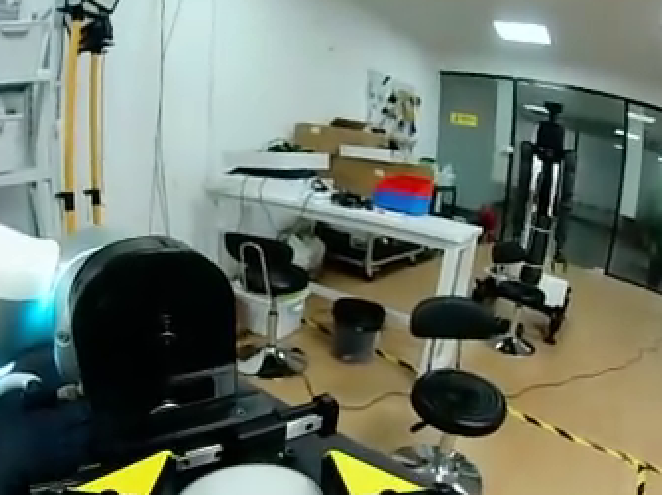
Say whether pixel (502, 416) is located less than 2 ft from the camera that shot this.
nope
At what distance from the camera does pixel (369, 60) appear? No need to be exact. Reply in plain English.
That's 13 ft.
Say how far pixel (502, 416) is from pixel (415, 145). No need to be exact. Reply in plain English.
approx 15 ft
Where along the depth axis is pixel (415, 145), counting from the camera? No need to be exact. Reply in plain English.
About 17 ft.
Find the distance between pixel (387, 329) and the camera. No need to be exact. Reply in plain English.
Approximately 8 ft.
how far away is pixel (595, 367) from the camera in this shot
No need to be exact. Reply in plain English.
7 ft, roughly.
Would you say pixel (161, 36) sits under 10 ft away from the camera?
yep
